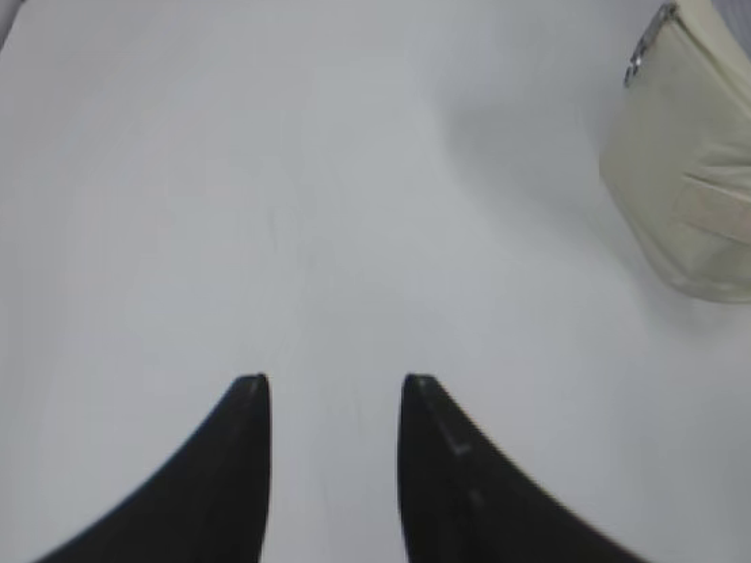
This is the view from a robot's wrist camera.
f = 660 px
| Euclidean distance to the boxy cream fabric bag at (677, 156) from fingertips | 13 inches |
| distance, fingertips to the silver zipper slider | 14 inches |
